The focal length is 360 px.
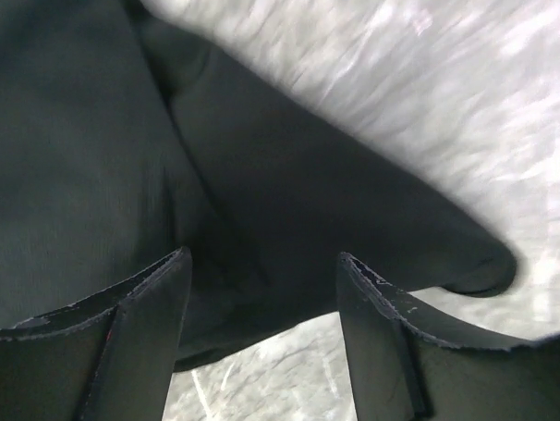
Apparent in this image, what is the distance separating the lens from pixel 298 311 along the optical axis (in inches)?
7.26

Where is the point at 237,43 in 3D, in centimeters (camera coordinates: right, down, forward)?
(-2.0, -7.9, 17.3)

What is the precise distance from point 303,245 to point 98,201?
0.314 feet

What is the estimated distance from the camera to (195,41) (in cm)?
15.4

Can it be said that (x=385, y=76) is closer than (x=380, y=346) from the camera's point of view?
No

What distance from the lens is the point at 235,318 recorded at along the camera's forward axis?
179mm

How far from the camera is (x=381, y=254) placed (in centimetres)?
18.0

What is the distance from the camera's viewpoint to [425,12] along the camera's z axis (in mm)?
181

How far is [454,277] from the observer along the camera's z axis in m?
0.184

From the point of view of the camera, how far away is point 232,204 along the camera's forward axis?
16.8 centimetres

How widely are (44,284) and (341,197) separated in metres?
0.144

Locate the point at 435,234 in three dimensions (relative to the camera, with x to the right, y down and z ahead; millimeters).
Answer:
(78, 12, 180)

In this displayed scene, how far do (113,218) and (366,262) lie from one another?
121 mm

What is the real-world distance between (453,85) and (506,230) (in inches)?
3.58

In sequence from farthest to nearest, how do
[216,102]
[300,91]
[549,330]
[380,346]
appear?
[549,330]
[300,91]
[216,102]
[380,346]

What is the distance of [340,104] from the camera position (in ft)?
0.607

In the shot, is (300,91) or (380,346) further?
(300,91)

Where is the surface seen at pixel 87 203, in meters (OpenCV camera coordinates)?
(-0.085, -0.003, 0.158)

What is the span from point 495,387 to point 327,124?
5.46 inches

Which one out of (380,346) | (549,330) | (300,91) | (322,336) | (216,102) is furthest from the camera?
(549,330)

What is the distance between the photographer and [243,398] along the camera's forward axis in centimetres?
21.2

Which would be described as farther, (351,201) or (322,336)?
(322,336)

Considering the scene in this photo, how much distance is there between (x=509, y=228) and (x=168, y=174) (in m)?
0.193
